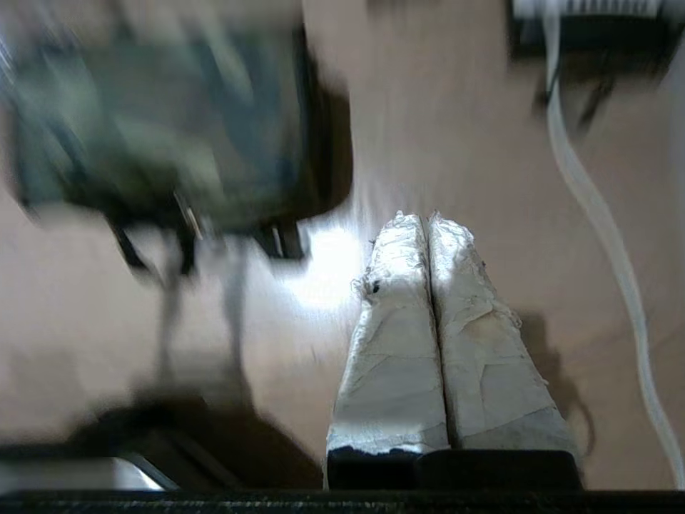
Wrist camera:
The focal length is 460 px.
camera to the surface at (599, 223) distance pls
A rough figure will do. The surface at (599, 223) sits about 59 centimetres away.
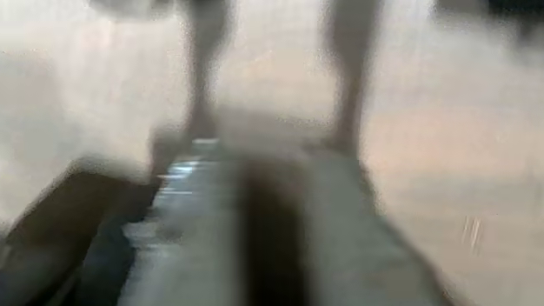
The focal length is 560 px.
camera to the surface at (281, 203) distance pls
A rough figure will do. The surface at (281, 203) sits about 41 centimetres away.
